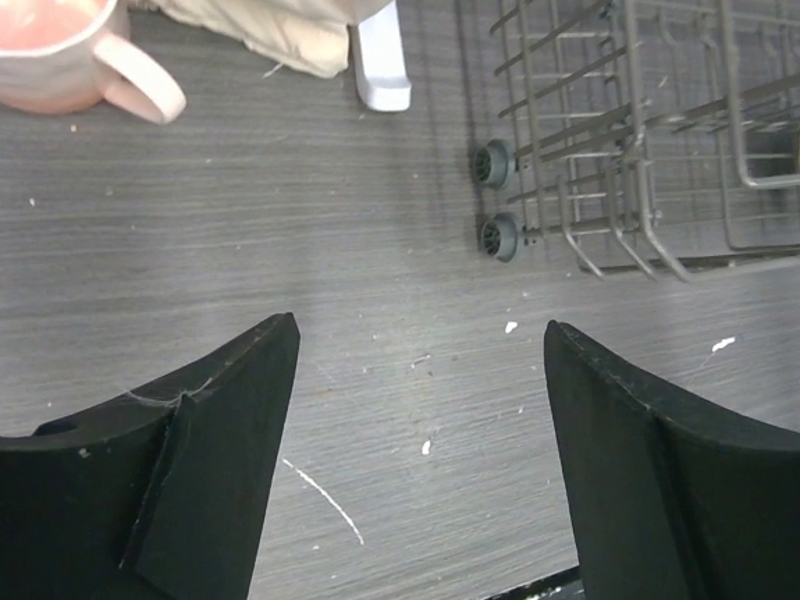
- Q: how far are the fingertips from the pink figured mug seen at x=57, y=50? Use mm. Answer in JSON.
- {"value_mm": 197}
